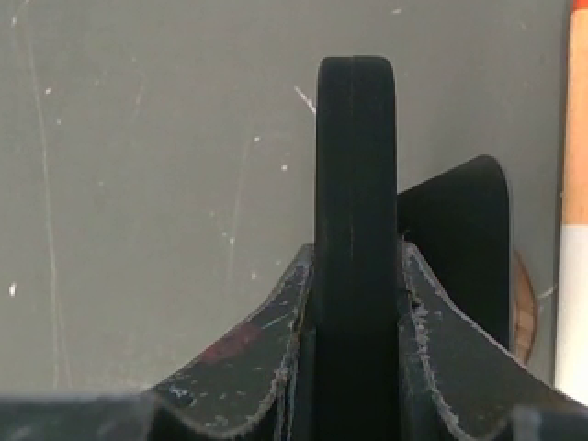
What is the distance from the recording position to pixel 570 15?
1.013 ft

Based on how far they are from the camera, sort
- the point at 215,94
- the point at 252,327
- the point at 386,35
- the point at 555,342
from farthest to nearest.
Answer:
the point at 215,94, the point at 386,35, the point at 555,342, the point at 252,327

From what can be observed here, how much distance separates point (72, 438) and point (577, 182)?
0.901ft

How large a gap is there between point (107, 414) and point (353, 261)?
0.256 ft

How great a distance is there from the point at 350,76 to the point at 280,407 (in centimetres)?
6.5

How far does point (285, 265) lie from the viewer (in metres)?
0.34

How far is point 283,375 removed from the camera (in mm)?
85

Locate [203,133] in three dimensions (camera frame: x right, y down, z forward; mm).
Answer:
(-45, -44, 365)

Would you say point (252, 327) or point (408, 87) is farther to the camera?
point (408, 87)

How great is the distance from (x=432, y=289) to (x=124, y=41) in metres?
0.32

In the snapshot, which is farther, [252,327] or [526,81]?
[526,81]

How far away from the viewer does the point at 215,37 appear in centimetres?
37.3

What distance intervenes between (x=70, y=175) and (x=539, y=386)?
34.5 centimetres

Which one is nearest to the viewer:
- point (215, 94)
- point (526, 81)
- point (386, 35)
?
point (526, 81)

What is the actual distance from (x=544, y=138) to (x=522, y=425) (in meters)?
0.29

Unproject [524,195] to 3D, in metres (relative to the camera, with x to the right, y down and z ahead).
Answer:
(0.100, -0.011, 0.303)

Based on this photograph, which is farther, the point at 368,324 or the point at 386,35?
the point at 386,35

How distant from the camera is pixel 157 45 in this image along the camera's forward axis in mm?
385

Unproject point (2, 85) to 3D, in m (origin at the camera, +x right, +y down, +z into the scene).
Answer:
(-0.161, -0.076, 0.416)

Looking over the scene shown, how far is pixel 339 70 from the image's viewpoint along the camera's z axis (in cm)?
12.2

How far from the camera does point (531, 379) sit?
79 millimetres

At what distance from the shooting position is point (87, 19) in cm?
40.4

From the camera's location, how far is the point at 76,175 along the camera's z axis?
0.39 meters
